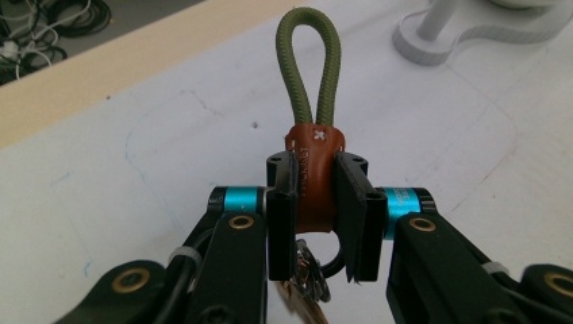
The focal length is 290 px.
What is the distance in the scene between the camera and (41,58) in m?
1.00

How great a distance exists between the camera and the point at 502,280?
6.2cm

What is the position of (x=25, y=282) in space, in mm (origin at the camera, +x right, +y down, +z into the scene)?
(-160, 74, 178)

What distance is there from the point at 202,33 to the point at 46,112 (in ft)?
0.51

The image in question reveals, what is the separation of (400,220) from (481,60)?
30.4 cm

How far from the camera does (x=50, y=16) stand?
3.593 ft

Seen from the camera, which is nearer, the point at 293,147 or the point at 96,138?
the point at 293,147

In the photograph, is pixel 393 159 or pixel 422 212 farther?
pixel 393 159

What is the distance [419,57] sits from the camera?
0.28 m

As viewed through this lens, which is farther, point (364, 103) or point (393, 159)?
point (364, 103)

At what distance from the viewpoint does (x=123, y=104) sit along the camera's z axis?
0.779 feet

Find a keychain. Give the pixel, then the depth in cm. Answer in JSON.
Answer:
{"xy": [311, 168], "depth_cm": 10.2}

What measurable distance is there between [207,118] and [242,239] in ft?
0.62

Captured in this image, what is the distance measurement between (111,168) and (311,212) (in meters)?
0.18

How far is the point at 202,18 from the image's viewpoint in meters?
0.31

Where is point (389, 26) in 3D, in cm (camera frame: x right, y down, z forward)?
(10.7, -14.1, 30.4)

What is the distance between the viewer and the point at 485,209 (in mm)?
224

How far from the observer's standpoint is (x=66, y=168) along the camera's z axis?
0.21 metres
